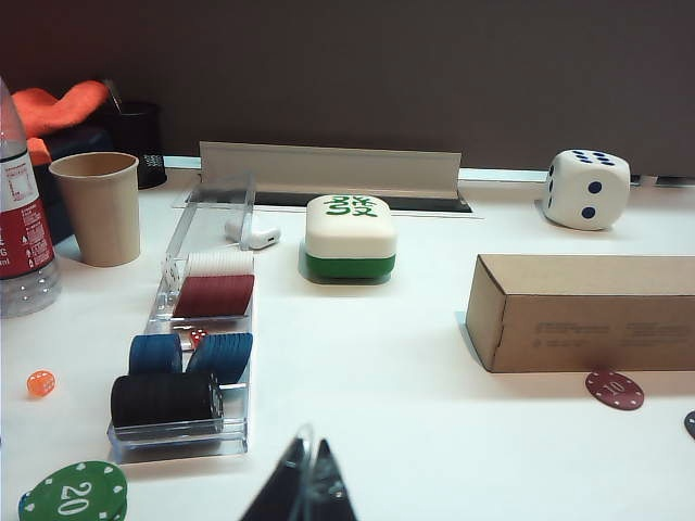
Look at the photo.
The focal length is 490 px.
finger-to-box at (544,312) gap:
0.288 meters
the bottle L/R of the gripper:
left
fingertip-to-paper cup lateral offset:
left: 0.220 meters
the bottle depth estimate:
0.392 meters
